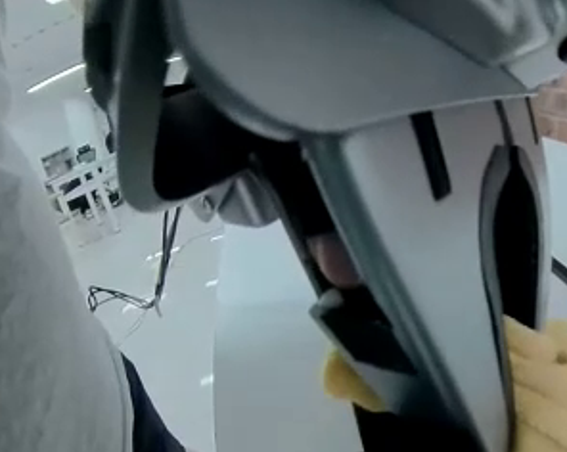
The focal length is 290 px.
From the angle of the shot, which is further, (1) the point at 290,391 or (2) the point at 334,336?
(1) the point at 290,391

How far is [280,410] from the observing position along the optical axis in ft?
0.435

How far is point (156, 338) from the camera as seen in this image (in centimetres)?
155.6

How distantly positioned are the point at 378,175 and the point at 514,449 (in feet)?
0.350

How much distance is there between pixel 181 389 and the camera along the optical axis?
46.80 inches

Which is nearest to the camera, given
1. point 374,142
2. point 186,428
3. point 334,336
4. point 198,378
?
point 374,142

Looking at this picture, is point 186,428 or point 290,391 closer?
point 290,391

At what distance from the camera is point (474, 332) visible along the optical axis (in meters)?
0.051

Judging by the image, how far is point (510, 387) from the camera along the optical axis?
0.060 metres

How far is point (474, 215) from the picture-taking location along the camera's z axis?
0.165 feet

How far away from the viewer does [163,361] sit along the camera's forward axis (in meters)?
1.380

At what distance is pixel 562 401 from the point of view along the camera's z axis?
0.146 ft

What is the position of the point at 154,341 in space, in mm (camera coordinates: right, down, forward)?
(-723, 569, 1532)

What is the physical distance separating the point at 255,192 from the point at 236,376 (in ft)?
0.367

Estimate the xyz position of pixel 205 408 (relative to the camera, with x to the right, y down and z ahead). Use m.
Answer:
(-0.359, 0.693, 1.063)

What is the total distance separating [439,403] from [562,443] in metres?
0.042

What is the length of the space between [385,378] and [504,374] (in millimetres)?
39

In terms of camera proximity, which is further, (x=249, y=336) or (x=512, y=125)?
(x=249, y=336)

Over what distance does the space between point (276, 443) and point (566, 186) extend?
0.526 m

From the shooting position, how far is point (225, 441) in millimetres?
125

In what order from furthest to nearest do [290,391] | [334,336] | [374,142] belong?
[290,391], [334,336], [374,142]

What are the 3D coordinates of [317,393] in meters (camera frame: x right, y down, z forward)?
(0.013, 0.086, 0.136)

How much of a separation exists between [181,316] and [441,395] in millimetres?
1779
